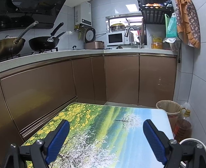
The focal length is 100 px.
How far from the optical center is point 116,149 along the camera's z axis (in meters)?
0.292

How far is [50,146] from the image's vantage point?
6.4 cm

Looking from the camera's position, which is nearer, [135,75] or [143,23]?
[135,75]

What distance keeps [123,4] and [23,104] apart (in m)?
2.001

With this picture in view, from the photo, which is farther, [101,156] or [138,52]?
[138,52]

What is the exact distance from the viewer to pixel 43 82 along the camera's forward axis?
1.859 feet

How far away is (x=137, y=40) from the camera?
61.10 inches

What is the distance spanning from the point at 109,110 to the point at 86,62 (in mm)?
586

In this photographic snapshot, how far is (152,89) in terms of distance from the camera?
3.752 ft

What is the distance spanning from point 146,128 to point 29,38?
50.87 inches

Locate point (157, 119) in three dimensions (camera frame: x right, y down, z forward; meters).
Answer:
(0.255, 0.161, 0.414)

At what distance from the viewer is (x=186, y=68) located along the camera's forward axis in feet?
2.479

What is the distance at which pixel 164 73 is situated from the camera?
102.9 centimetres

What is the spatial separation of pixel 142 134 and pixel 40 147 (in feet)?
1.233

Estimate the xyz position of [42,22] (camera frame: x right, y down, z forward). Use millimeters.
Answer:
(-699, -728, 895)

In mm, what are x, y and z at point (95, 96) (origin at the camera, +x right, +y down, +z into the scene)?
(-87, 138, 1173)

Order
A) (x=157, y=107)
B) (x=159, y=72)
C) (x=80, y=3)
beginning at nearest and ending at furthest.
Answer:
(x=157, y=107) → (x=159, y=72) → (x=80, y=3)

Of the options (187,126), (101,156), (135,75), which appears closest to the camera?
(101,156)

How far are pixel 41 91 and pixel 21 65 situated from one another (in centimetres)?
20.5

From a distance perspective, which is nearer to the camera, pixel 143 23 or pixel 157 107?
pixel 157 107

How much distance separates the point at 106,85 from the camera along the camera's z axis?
139.8 centimetres

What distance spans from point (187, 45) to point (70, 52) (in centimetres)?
102.0

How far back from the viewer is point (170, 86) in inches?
40.68
